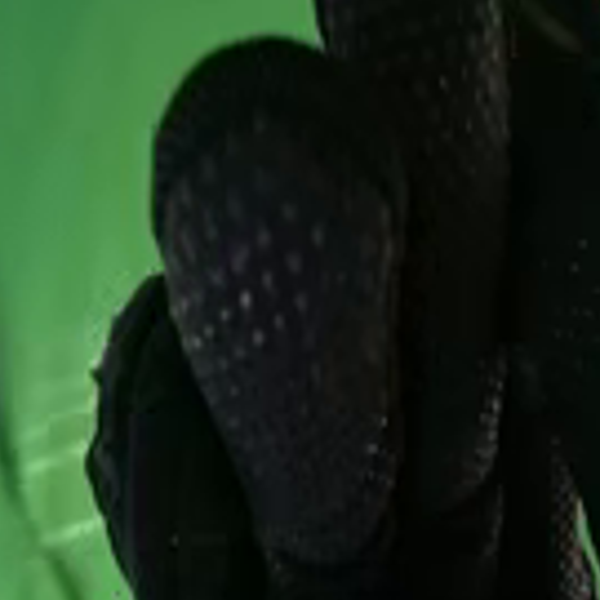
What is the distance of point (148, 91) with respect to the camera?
3.932 feet

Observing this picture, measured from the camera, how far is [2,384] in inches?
48.77

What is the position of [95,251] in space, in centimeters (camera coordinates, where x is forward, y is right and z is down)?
(121.9, -45.5, -6.0)

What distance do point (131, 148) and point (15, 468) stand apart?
49.6 cm

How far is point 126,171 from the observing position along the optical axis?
1.208 metres

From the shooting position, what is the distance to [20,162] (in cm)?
120.8

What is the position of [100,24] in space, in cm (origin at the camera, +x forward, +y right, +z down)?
(119.2, -43.2, -33.9)

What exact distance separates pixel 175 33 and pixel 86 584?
2.507 feet

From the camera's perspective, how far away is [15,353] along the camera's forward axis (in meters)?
1.234

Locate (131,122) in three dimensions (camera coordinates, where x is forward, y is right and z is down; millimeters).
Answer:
(1202, -371, -223)

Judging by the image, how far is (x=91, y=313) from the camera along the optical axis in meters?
1.227

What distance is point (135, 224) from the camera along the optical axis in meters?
1.217

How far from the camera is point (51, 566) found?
1.267 meters

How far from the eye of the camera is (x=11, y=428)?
4.084ft
